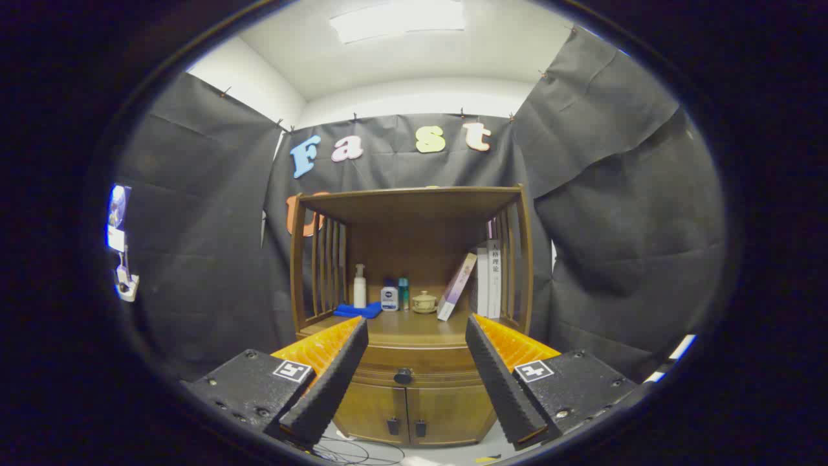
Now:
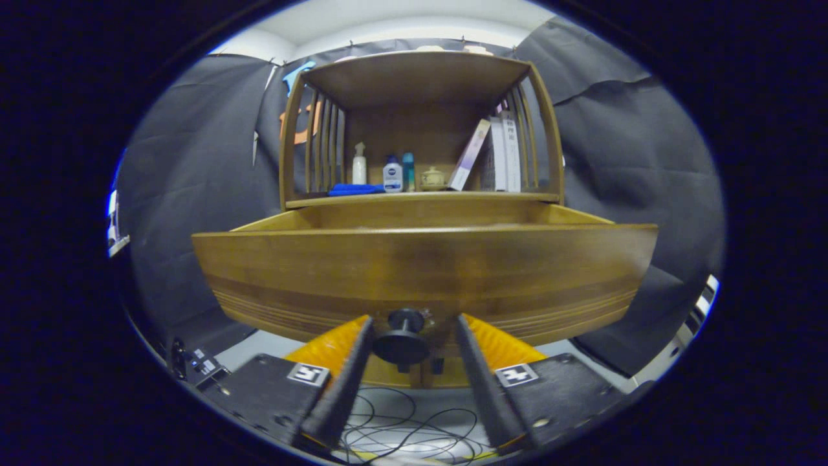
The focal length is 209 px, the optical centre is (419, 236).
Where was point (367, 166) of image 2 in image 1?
[367, 286]
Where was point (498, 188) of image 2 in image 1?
[480, 315]
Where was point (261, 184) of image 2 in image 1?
[269, 266]
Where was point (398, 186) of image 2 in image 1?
[394, 307]
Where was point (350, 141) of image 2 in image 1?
[351, 254]
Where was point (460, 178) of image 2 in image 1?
[446, 311]
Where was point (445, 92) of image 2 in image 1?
[437, 217]
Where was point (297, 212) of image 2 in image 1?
hidden
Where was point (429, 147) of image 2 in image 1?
[423, 268]
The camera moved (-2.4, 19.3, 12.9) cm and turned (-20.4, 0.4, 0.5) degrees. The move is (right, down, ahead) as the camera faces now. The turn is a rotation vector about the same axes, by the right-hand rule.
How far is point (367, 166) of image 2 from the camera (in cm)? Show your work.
Match in image 1: (367, 286)
Lens distortion: too large to triangulate
Estimated depth ≈ 64.9 cm
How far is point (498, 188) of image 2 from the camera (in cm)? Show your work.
Match in image 1: (480, 315)
Lens distortion: too large to triangulate
Estimated depth ≈ 47.9 cm
